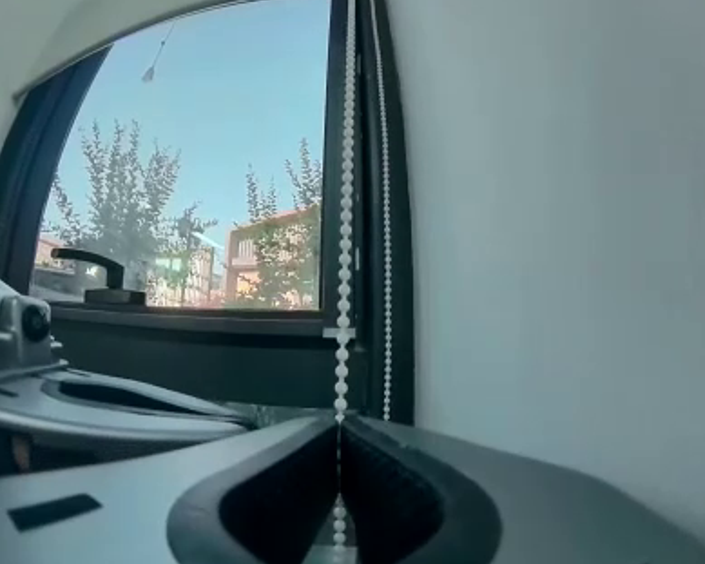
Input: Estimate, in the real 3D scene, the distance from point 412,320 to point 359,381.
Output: Going straight from point 412,320 to point 359,381 covers 9.2 centimeters.
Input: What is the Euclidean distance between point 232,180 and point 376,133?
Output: Between point 232,180 and point 376,133, the distance is 19.9 centimeters.
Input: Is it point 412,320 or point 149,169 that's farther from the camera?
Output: Out of point 412,320 and point 149,169, the one further from the camera is point 149,169.
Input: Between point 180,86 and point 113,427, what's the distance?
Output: A string stretched from point 180,86 to point 113,427 would measure 49.7 centimeters.
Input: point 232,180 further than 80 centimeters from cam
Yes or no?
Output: No
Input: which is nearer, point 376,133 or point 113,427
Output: Comparing how far point 376,133 and point 113,427 are from the camera, the nearer is point 113,427.
